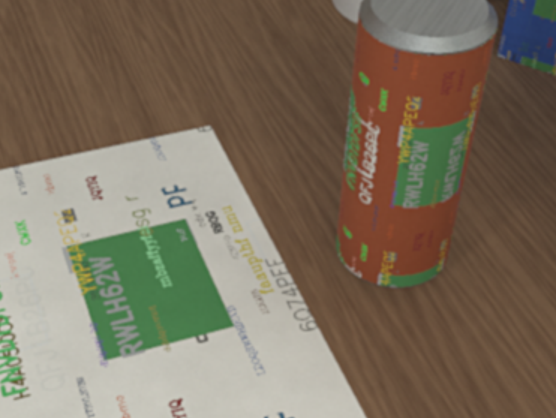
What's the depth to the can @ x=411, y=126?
I'd say 389 millimetres.

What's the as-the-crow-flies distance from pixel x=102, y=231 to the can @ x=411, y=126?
Approximately 170 millimetres.

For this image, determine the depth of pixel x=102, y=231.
Somewhere near 479 millimetres.

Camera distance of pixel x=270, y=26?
The depth is 620 millimetres.

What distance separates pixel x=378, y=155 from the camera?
405 millimetres.

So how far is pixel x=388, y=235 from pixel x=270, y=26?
234 millimetres or so.

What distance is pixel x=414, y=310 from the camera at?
It's 446 millimetres away.

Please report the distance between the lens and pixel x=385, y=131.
About 395 millimetres.

